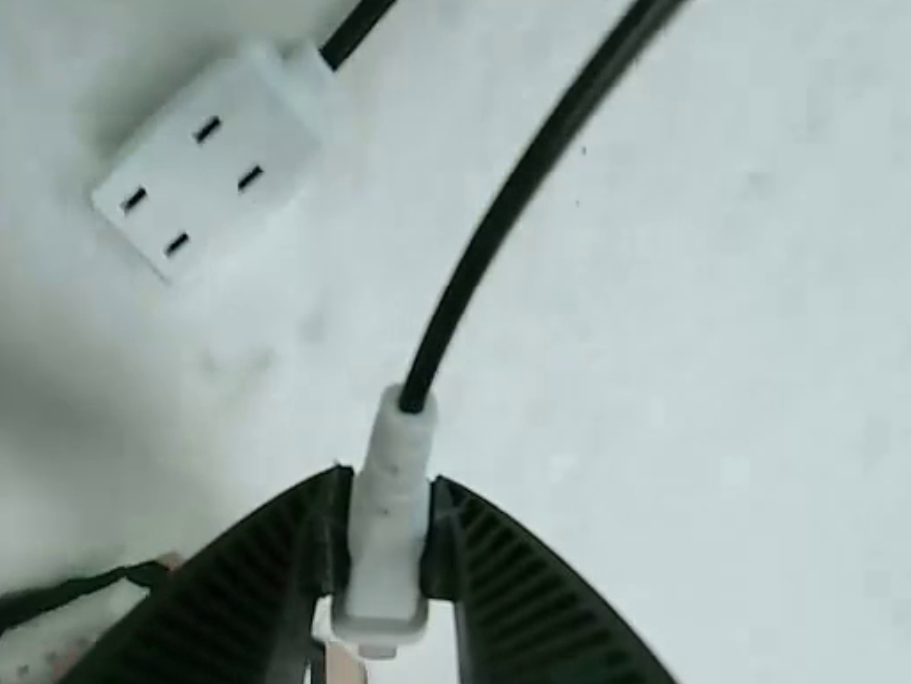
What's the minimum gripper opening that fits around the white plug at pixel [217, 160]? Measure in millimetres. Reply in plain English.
Measured across, the white plug at pixel [217, 160] comes to 30 mm.
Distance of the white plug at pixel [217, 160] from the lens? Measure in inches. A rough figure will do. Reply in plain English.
The depth of the white plug at pixel [217, 160] is 7 in.
